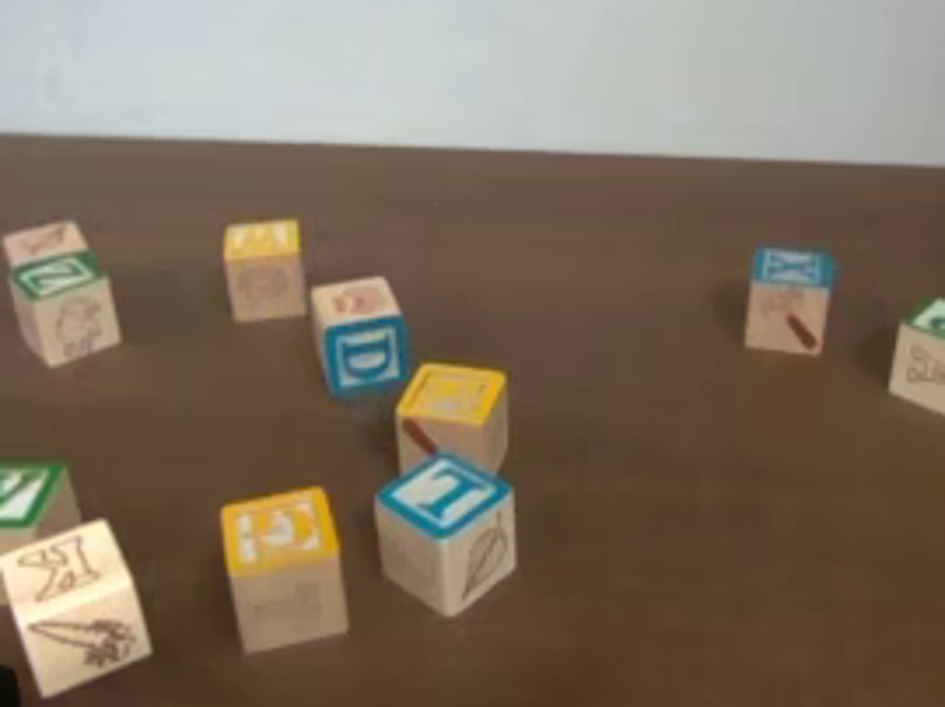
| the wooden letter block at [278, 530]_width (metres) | 0.030 |
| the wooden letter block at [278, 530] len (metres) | 0.042 |
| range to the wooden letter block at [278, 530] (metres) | 0.329 |
